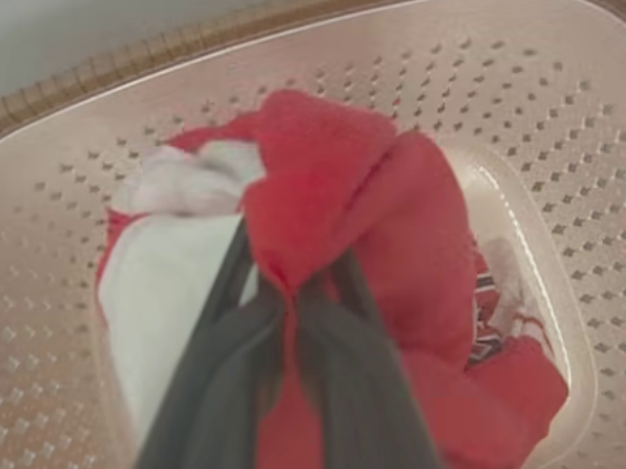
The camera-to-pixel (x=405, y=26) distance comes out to 245 millimetres.
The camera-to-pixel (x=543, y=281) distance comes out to 351 millimetres.
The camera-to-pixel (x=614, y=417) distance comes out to 314 millimetres.
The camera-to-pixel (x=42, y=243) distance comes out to 298 millimetres.
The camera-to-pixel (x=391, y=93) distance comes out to 287 millimetres.
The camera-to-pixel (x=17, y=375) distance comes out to 281 millimetres.
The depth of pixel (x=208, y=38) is 232 millimetres.
